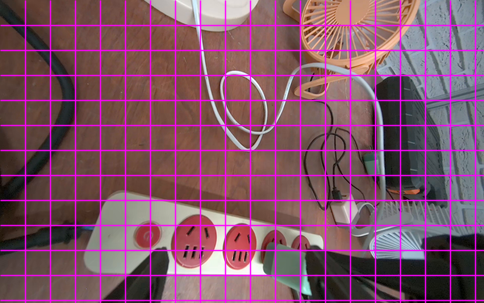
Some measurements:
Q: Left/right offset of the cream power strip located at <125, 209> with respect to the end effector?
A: 7.2 cm left
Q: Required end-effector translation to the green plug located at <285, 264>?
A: 4.3 cm right; 6.2 cm down; 3.2 cm forward
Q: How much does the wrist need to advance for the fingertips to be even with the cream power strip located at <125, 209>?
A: Approximately 2.0 cm
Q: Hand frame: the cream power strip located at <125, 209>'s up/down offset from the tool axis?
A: 1.0 cm up
